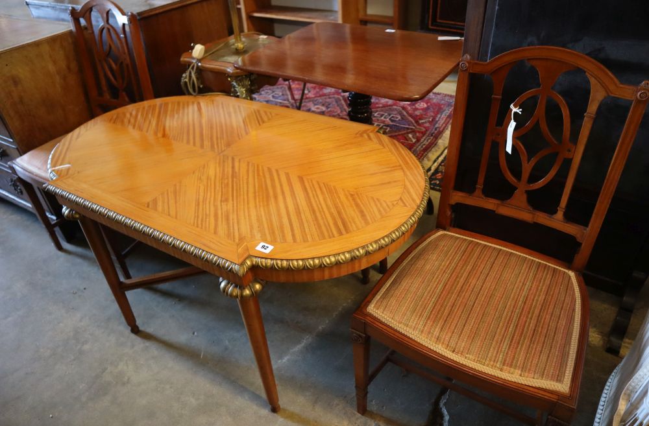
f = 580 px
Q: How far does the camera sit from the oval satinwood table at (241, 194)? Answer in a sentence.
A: Measured from the camera, the oval satinwood table at (241, 194) is 1.5 meters away.
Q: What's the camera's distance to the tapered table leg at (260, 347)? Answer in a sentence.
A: The distance from the camera to the tapered table leg at (260, 347) comes out to 1.6 meters.
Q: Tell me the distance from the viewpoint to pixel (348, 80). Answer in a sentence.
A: The distance from the camera to pixel (348, 80) comes out to 2.0 meters.
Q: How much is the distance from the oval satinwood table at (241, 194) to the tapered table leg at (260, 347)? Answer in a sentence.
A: Measured point to point, the oval satinwood table at (241, 194) and the tapered table leg at (260, 347) are 0.4 meters apart.
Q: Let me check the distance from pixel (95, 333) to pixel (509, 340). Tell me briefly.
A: The 3D distance between pixel (95, 333) and pixel (509, 340) comes to 1.4 meters.
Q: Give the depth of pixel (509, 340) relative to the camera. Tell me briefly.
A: The range from the camera to pixel (509, 340) is 1.4 meters.
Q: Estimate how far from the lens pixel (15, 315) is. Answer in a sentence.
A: The distance from the camera to pixel (15, 315) comes out to 2.1 meters.
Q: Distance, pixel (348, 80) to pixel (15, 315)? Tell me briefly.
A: The straight-line distance between pixel (348, 80) and pixel (15, 315) is 1.5 meters.
